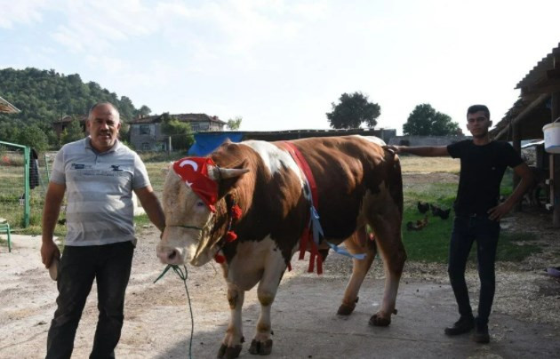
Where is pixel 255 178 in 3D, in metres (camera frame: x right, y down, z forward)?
(-0.20, -0.01, 4.27)

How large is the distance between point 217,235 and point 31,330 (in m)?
2.56

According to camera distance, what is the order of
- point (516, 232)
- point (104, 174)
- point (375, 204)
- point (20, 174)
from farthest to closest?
point (20, 174) → point (516, 232) → point (375, 204) → point (104, 174)

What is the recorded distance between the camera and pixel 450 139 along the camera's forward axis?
159 ft

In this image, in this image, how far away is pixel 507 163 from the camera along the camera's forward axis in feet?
15.1

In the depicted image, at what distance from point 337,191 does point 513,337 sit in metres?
2.05

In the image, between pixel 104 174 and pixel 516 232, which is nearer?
pixel 104 174

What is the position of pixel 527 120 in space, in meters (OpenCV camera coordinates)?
(6.63, -1.58, 13.89)

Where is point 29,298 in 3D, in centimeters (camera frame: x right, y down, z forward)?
(-307, 146, 637)

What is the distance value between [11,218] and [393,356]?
11.8 m

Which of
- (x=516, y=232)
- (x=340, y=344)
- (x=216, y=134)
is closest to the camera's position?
(x=340, y=344)

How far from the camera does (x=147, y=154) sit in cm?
5191

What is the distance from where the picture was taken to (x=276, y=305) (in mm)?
5898

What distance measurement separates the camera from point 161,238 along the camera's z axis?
3459 mm

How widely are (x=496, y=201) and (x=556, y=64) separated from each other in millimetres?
1822

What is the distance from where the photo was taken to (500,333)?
479cm

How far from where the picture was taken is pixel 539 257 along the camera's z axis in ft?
26.8

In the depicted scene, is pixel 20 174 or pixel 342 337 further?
pixel 20 174

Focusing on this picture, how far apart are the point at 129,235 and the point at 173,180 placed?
53cm

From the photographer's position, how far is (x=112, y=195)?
3594 mm

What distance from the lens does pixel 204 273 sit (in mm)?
7738

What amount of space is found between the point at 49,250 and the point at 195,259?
1.00m

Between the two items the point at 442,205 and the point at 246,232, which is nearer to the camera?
the point at 246,232
